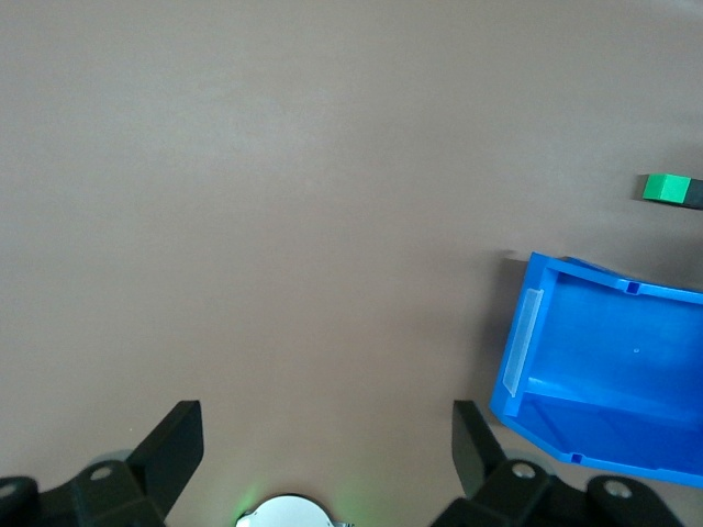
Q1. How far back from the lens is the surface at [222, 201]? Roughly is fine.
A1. Its depth is about 64 centimetres.

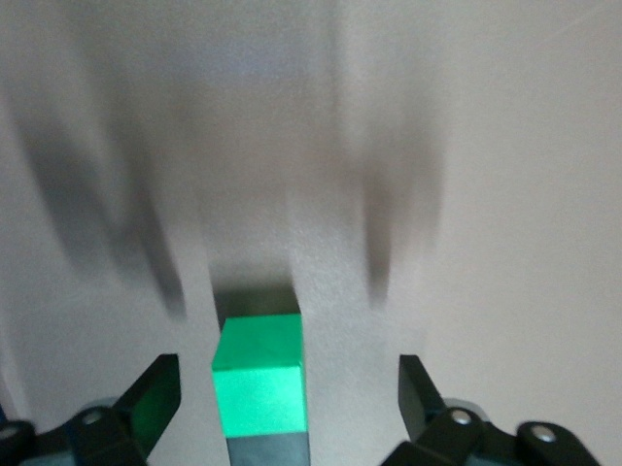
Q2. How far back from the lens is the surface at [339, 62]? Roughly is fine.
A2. Its depth is about 13 centimetres.

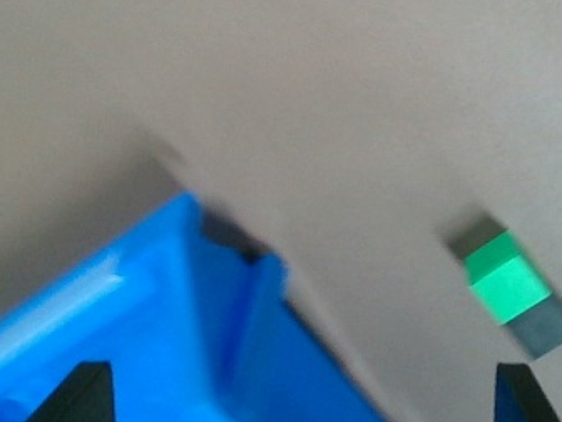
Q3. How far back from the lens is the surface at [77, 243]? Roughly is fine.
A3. Its depth is about 44 centimetres.

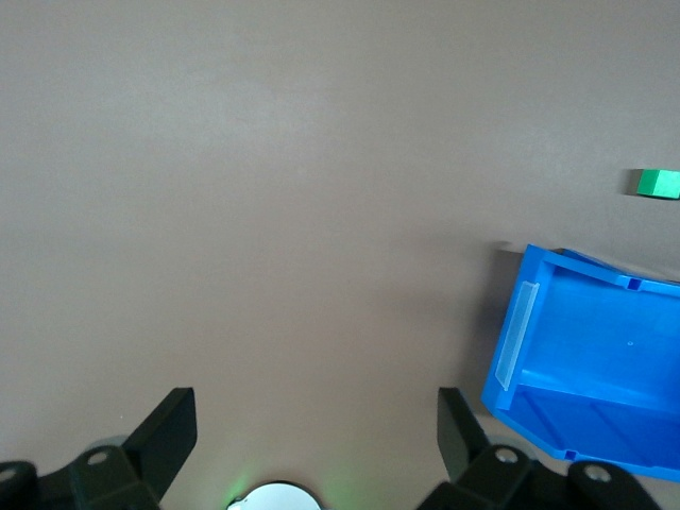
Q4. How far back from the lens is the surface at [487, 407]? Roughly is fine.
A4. Its depth is about 60 centimetres.

